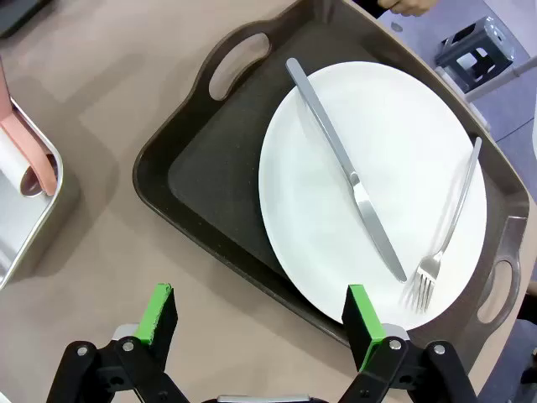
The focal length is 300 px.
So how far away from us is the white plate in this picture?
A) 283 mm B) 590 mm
A)

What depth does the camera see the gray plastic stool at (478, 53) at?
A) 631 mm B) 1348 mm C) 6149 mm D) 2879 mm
B)

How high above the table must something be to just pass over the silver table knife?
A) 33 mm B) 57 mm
A)

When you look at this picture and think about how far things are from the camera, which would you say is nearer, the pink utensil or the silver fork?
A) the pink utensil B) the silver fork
A)

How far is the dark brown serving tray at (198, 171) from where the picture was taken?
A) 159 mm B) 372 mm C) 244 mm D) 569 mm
C)

